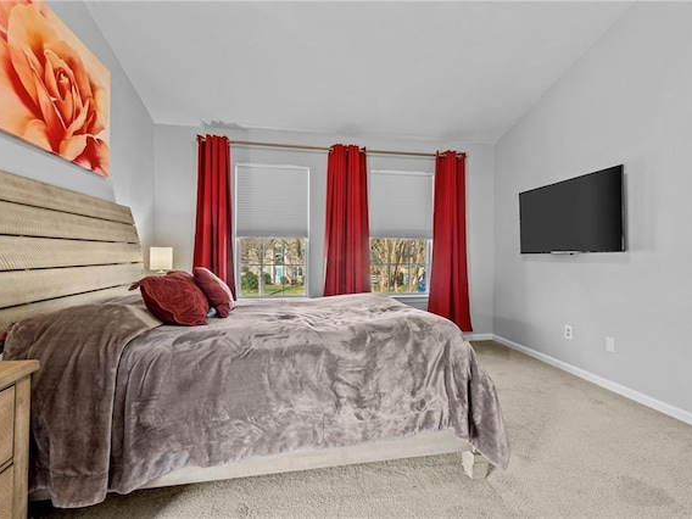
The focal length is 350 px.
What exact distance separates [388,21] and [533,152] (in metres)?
2.19

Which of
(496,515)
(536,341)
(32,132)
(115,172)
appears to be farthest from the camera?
(536,341)

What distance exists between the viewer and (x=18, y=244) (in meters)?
1.66

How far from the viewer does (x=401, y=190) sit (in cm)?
447

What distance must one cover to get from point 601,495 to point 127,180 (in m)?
3.88

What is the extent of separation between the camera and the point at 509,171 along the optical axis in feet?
14.2

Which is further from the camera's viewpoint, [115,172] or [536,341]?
[536,341]

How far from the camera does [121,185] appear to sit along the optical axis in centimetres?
298

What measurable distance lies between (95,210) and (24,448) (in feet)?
5.40

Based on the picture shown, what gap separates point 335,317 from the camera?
210 centimetres

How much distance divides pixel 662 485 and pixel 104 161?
3.85 metres

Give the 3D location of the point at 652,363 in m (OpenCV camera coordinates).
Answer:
(2.28, 0.78, 2.63)

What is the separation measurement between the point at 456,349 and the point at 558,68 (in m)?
3.22

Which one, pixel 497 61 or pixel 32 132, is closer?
pixel 32 132

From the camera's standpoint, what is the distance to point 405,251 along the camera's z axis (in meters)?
4.61

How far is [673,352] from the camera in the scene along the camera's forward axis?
98.3 inches

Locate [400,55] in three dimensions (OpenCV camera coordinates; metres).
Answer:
(0.49, -1.83, 3.16)

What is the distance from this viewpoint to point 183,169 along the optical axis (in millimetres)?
3955

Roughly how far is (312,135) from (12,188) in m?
3.01

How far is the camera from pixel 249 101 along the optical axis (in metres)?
3.62

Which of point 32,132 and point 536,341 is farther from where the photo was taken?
point 536,341

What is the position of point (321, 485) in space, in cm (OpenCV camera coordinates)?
(-12, 108, 169)

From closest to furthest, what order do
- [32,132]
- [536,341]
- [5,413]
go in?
[5,413]
[32,132]
[536,341]
